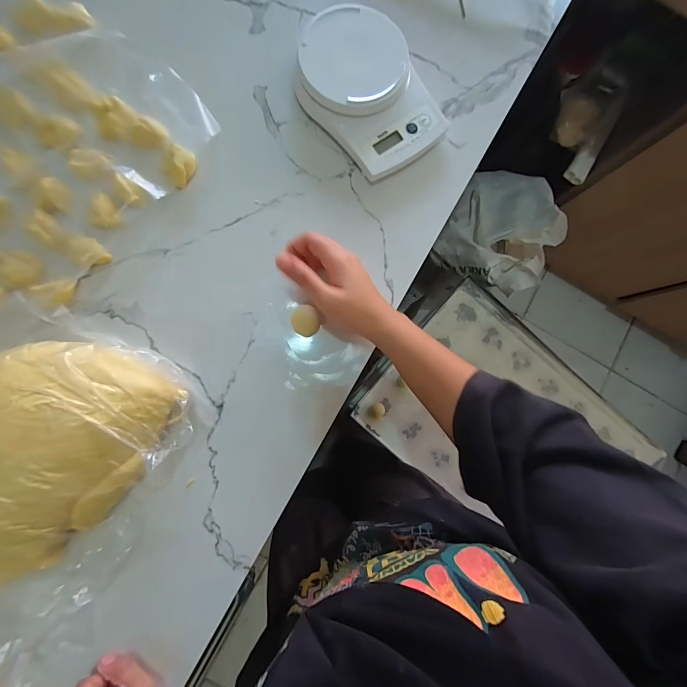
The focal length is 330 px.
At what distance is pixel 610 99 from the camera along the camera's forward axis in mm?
779

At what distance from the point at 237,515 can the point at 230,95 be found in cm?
48.6

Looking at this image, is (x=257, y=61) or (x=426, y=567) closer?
(x=426, y=567)

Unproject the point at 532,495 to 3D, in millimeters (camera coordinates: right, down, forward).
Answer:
(151, 122, 264)

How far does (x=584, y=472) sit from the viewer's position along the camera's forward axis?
0.251 meters

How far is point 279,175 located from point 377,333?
0.767 feet

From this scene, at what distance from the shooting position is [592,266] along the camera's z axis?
1147 millimetres

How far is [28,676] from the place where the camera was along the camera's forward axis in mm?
324

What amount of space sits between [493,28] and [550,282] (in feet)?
3.468

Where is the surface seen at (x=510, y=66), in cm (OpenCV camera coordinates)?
(21.9, -36.5, 42.2)

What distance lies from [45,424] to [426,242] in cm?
42.6

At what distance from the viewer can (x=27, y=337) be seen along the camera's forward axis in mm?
341

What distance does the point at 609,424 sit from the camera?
0.740 m

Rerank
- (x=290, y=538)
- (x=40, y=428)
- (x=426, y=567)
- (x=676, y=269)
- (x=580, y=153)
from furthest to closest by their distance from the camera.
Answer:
(x=676, y=269), (x=580, y=153), (x=290, y=538), (x=40, y=428), (x=426, y=567)

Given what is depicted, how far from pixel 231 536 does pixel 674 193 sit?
1.232 metres

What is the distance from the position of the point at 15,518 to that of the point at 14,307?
0.204 metres

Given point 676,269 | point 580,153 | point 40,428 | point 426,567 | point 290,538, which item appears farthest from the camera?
point 676,269

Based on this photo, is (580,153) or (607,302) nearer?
(580,153)

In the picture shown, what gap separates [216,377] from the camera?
1.209ft

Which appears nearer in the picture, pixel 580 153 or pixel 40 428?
pixel 40 428

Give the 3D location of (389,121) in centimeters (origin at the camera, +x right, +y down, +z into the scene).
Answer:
(5.5, -26.5, 38.4)

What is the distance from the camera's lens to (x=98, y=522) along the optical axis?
0.333 meters

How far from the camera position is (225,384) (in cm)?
36.8
